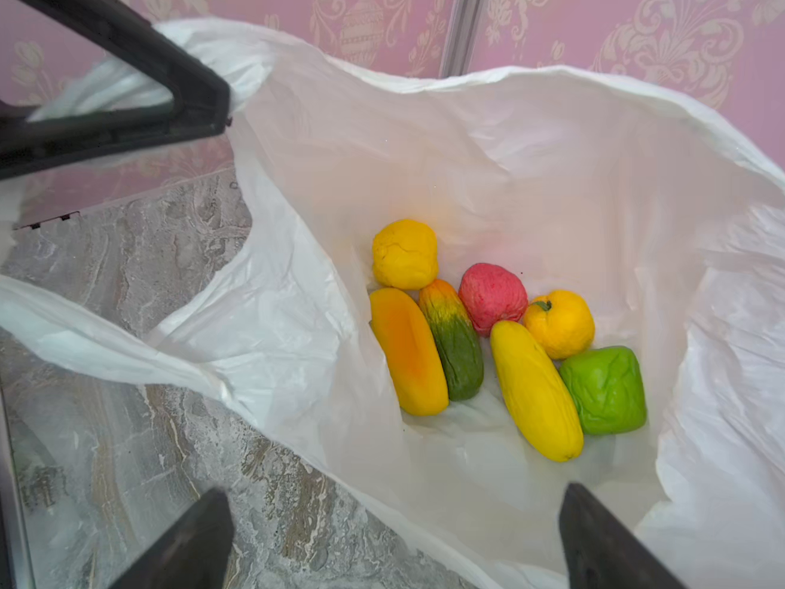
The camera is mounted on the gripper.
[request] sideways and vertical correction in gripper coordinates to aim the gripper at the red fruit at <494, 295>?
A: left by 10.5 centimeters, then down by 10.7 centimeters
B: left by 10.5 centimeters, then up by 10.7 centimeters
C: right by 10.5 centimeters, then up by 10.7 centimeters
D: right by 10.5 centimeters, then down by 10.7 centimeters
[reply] D
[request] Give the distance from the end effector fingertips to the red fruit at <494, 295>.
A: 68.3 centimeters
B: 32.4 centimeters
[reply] B
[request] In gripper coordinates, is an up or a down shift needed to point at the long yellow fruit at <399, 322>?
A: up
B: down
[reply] B
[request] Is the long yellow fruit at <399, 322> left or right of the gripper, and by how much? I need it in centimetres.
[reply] Right by 1.0 centimeters.
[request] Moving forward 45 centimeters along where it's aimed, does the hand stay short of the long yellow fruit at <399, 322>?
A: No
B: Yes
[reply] A
